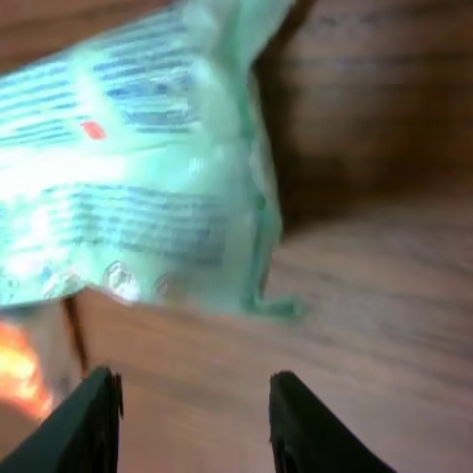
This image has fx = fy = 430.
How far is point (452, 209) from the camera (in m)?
0.10
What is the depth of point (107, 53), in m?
0.09
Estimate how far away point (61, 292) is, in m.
0.13
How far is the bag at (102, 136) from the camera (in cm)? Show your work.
Physical size ≈ 6.4 cm
Edge pixels: (100, 36), (106, 291)
Apparent size = √((106 − 100)² + (291 − 36)²) = 255 px
Distance from the camera = focal length × physical size ÷ apparent size = 430 × 6.4 ÷ 255 = 10.8 cm
